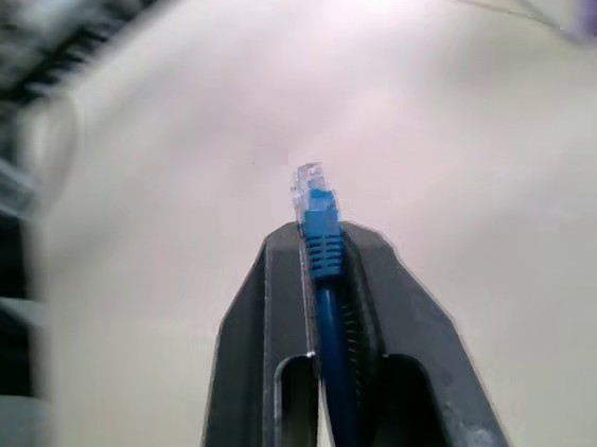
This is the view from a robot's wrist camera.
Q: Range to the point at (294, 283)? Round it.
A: Approx. 7 cm
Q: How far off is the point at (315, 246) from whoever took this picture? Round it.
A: Approx. 8 cm
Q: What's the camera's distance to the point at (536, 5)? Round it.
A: Approx. 25 cm
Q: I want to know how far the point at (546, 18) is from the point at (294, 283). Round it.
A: Approx. 27 cm
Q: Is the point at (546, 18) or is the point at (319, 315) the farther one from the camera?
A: The point at (546, 18)
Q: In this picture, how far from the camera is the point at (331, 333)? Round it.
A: Approx. 7 cm
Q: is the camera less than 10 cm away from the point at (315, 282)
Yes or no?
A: Yes
